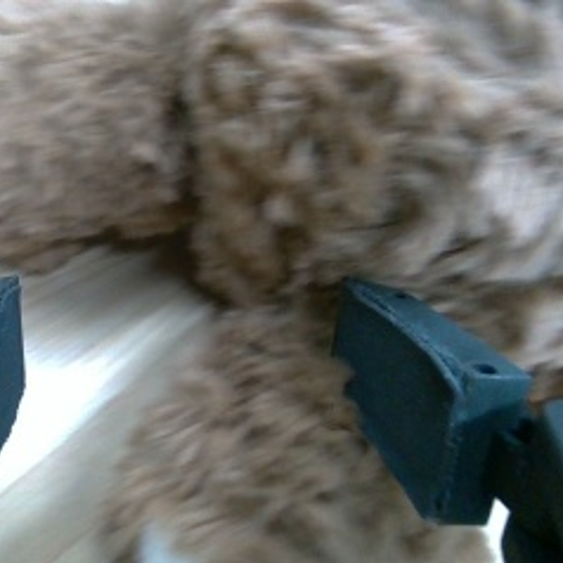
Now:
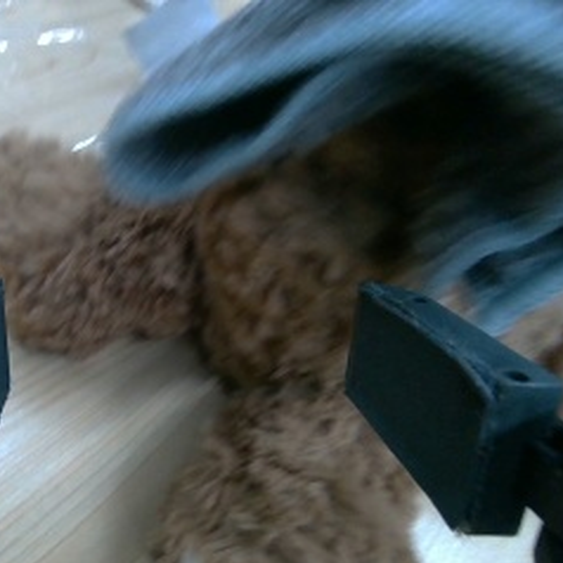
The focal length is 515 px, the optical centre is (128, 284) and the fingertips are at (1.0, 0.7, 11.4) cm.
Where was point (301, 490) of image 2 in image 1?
[323, 441]
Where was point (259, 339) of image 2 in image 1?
[267, 231]
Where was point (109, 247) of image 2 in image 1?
[57, 100]
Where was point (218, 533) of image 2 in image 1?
[197, 500]
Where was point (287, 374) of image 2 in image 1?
[305, 287]
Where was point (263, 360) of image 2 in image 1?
[272, 266]
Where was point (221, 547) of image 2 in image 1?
[200, 521]
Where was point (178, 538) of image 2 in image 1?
[140, 506]
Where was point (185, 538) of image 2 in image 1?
[150, 506]
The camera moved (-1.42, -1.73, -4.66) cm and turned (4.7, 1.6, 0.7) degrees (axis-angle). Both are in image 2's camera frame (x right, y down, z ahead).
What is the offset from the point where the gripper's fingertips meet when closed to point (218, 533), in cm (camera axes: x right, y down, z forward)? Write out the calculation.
In image 1: (197, 500)
Lens distortion: small
Corrected for the turn = (197, 500) rotated by (-4.7, -1.6, -0.7) degrees = (188, 550)
Disparity in x = 188 − 218 = -30 px
Pixels from centre = 188 − 128 = 60 px
Depth = (focal length × move right − pixels from centre × move ahead) / disparity = (515 × (-1.42) − 60 × (-4.66)) / (-30) = (-731.3 − (-279.6)) / (-30) = -451.7 / (-30) = 15.1 cm
Right of the camera = (x − centre x) × depth / focal length = (218 − 128) × 15.1 / 515 = 2.6 cm
Down from the camera = (y − centre y) × depth / focal length = (533 − 284) × 15.1 / 515 = 7.3 cm
Offset = (right, down, depth) − fingertips = (2.6, 7.3, 15.1) − (1.0, 0.7, 11.4) = (1.6, 6.6, 3.7) cm
Is that point where the fingertips would close? no
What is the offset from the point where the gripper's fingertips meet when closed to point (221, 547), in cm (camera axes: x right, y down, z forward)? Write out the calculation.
In image 1: (200, 521)
Lens distortion: small
Corrected for the turn = (200, 521) rotated by (-4.7, -1.6, -0.7) degrees = (191, 572)
Disparity in x = 191 − 221 = -30 px
Pixels from centre = 191 − 128 = 63 px
Depth = (focal length × move right − pixels from centre × move ahead) / disparity = (515 × (-1.42) − 63 × (-4.66)) / (-30) = (-731.3 − (-293.58)) / (-30) = -437.72 / (-30) = 14.6 cm
Right of the camera = (x − centre x) × depth / focal length = (221 − 128) × 14.6 / 515 = 2.6 cm
Down from the camera = (y − centre y) × depth / focal length = (547 − 284) × 14.6 / 515 = 7.5 cm
Offset = (right, down, depth) − fingertips = (2.6, 7.5, 14.6) − (1.0, 0.7, 11.4) = (1.6, 6.8, 3.2) cm
Is that point where the fingertips would close? no
